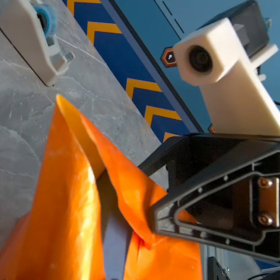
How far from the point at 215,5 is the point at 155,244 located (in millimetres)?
565

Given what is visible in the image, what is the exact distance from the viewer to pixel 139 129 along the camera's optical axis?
56.8 centimetres

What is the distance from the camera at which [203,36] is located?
179 millimetres

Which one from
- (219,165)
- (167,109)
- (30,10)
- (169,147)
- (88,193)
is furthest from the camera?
(167,109)

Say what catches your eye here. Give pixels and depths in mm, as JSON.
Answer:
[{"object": "gift box", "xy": [114, 243], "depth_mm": 115}, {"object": "white tape dispenser", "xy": [35, 36], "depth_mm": 319}]

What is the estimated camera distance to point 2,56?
29.3 cm

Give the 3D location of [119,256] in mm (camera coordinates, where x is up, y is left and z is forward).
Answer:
(-51, 10, 115)

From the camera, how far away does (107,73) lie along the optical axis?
1.841ft

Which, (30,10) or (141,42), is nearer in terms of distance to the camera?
(30,10)

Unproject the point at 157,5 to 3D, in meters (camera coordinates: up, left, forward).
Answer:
(0.277, -0.030, 0.605)

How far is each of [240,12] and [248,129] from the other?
74 mm

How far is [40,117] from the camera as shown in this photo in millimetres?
305

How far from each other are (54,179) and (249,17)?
166mm

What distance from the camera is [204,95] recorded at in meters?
0.22

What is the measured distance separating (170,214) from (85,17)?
1.937 ft

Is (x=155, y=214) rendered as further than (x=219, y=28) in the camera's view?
No

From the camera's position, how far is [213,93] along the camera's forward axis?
0.710 ft

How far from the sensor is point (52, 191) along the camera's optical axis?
0.09 m
